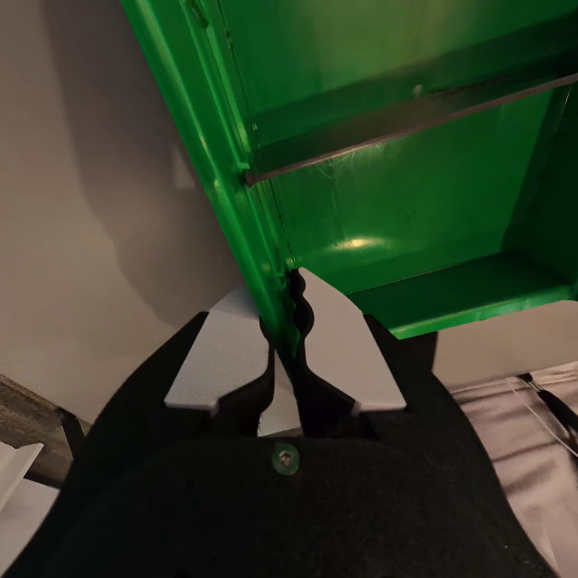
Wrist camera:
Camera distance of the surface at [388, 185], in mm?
162
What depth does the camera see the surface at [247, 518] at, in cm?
4.2
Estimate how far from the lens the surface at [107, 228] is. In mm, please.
164
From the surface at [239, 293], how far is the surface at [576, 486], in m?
0.466
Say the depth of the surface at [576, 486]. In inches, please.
11.3
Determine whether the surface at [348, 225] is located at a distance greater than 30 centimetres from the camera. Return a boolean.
false
